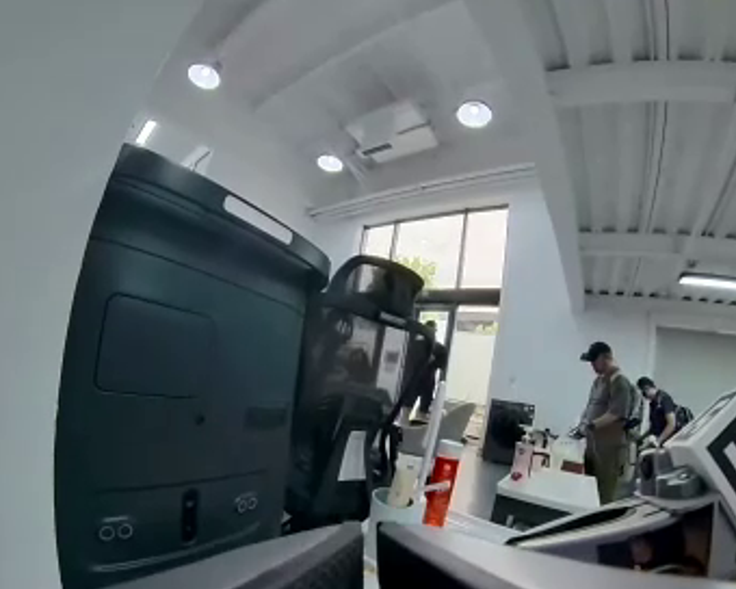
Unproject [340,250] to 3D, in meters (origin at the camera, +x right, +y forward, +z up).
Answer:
(-0.582, 7.186, 0.972)

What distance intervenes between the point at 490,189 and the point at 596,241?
2.961 m

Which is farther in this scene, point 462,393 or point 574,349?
point 462,393

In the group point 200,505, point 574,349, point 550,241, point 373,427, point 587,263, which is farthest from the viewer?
point 550,241

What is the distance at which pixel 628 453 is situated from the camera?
6.594 feet

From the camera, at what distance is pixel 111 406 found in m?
0.319

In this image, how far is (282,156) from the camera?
659.1cm

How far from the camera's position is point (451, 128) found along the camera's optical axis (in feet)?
17.180

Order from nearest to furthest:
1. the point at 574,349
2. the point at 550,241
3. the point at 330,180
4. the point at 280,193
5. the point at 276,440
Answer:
the point at 276,440 < the point at 574,349 < the point at 550,241 < the point at 280,193 < the point at 330,180

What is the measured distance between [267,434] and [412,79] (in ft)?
17.049

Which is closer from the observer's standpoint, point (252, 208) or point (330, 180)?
point (252, 208)

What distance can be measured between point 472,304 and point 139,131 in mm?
6292

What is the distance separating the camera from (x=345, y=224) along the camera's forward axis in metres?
7.359

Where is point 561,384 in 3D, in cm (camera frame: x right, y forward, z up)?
(276.3, 412.4, -117.5)

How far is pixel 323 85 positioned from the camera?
487.1 cm

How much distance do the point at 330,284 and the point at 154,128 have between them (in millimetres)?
5917

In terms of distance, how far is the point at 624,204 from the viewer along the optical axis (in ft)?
8.019

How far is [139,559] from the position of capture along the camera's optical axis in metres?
0.296

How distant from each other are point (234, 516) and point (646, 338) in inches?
207.20

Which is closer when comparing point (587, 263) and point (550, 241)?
point (587, 263)

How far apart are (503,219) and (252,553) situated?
241.81 inches

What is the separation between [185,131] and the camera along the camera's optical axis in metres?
5.173

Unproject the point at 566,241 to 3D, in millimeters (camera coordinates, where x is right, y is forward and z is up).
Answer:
(1833, 2852, 553)
